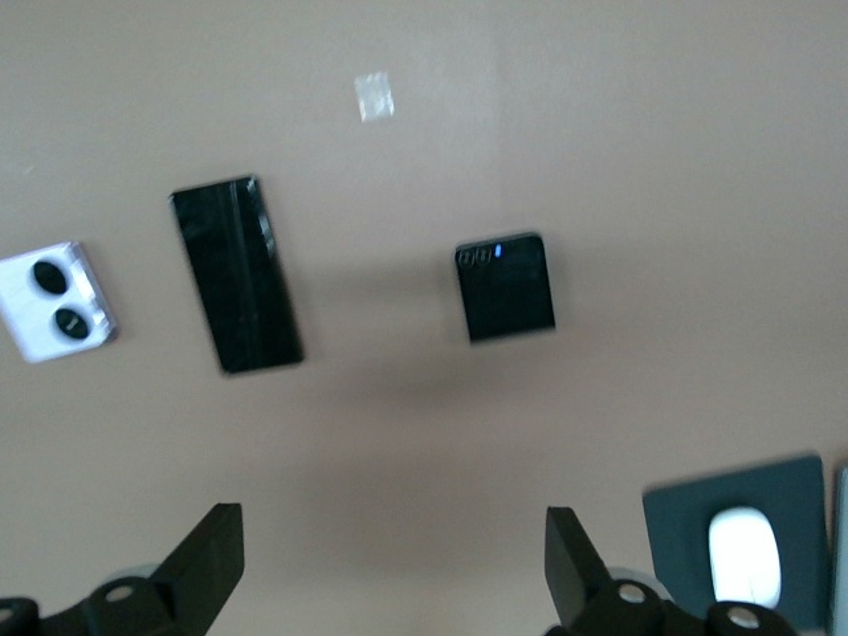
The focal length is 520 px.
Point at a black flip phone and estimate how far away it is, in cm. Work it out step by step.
Position in the image: (506, 286)
Opposite edges: (497, 241), (514, 334)
Size in the image = sqrt((514 - 497)^2 + (334 - 241)^2) = 95 px
Actual size: about 7.8 cm
Distance = focal length * actual size / size in the image = 520 * 7.8 / 95 = 42.7 cm
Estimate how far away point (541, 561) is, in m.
0.493
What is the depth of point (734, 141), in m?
0.386
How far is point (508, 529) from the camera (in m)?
0.484
